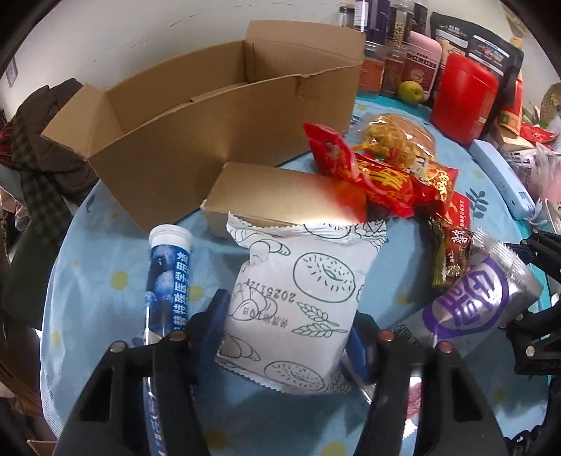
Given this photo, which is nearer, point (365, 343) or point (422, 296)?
point (365, 343)

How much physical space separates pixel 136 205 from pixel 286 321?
12.2cm

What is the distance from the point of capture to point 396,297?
0.416 feet

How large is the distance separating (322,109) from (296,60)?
4.94 inches

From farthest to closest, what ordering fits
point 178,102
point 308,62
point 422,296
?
point 178,102, point 308,62, point 422,296

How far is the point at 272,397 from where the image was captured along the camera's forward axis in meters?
0.098

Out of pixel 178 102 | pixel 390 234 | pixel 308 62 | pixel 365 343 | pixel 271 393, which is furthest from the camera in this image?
pixel 178 102

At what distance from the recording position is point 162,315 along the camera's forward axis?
101 millimetres

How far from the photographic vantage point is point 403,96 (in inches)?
11.82

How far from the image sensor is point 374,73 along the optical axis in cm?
25.9

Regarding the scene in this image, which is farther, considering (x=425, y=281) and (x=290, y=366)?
(x=425, y=281)

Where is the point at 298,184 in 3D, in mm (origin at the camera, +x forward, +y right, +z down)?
(130, 12, -33)

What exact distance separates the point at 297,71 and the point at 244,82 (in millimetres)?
132

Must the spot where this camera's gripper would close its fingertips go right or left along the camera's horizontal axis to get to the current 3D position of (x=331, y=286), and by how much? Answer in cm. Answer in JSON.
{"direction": "right", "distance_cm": 2.2}

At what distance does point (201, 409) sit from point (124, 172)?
149 mm

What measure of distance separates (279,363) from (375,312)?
0.074m

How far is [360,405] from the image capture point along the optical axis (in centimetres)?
9.2

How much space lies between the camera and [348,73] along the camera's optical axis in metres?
0.139

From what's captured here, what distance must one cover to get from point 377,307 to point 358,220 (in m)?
0.059

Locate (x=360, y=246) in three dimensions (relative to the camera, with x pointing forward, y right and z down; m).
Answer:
(0.099, 0.039, 0.005)

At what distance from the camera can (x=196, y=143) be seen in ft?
0.385

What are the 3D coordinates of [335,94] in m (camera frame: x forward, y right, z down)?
(0.152, 0.048, -0.123)

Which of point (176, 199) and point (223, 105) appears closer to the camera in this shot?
point (223, 105)

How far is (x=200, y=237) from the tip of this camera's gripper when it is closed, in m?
0.073

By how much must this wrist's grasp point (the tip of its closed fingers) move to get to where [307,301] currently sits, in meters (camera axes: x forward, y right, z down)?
(-0.045, 0.012, -0.008)

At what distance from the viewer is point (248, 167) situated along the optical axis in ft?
0.455

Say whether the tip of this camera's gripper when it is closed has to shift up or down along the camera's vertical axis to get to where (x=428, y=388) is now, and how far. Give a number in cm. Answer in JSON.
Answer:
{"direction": "down", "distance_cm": 2.1}
